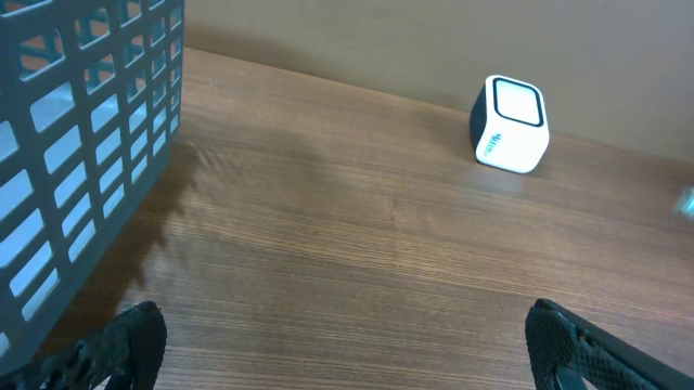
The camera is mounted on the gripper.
(1) How far should the end effector advance along its axis to be level with the small white scanner @ x=510, y=130?
[A] 377 mm
[B] 663 mm
Solution: A
(2) Estimate how far the small white scanner @ x=510, y=130 sits to the left or right of the gripper tips.
[A] 210 mm to the right
[B] 210 mm to the left
Solution: A
